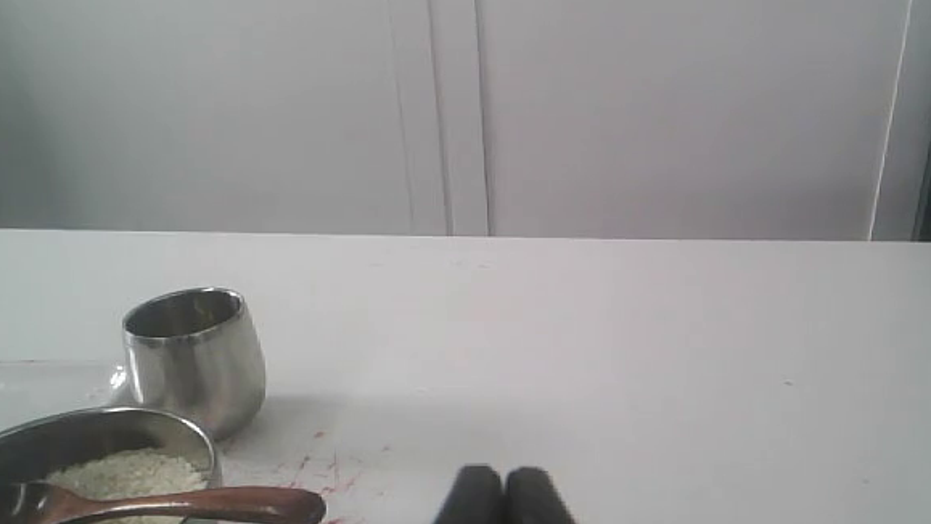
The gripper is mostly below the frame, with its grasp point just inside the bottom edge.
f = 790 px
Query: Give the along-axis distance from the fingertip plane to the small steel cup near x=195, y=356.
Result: 31.6 centimeters.
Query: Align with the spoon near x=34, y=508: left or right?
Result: Left.
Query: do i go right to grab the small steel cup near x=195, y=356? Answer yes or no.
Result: No.
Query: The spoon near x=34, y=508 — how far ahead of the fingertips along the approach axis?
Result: 20.7 centimeters.
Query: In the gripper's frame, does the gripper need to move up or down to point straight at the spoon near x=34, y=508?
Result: Down.
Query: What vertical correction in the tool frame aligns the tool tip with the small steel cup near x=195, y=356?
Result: Down: 11.0 centimeters.
